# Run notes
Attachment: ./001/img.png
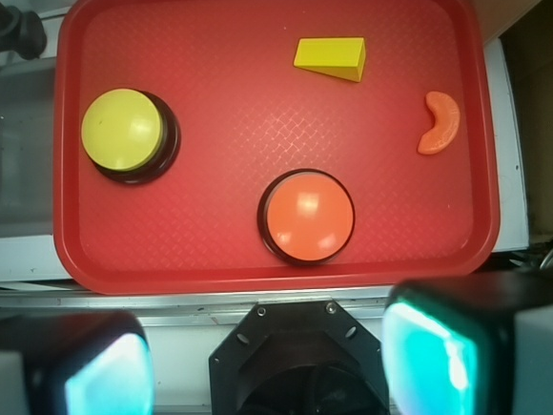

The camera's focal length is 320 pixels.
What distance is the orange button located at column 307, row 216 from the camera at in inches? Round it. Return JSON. {"value_in": 10}
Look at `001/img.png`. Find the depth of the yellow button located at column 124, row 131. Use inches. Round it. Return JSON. {"value_in": 10}
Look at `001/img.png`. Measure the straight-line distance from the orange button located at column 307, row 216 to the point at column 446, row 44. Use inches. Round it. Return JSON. {"value_in": 9}
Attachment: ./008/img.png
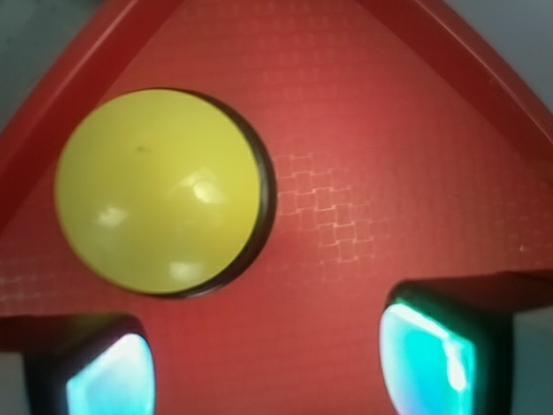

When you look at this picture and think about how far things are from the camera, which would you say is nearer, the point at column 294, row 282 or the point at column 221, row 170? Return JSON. {"value": "point at column 221, row 170"}
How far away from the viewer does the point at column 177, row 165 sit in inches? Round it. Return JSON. {"value_in": 4}
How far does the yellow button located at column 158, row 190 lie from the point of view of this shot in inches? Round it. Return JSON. {"value_in": 4}
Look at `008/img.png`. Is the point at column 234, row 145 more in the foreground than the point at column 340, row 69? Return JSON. {"value": true}
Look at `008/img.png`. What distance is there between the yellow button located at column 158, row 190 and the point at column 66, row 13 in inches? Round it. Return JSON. {"value_in": 5}
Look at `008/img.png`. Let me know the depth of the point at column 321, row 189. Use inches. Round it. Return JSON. {"value_in": 6}
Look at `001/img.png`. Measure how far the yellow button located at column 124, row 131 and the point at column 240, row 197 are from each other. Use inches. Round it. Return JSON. {"value_in": 4}
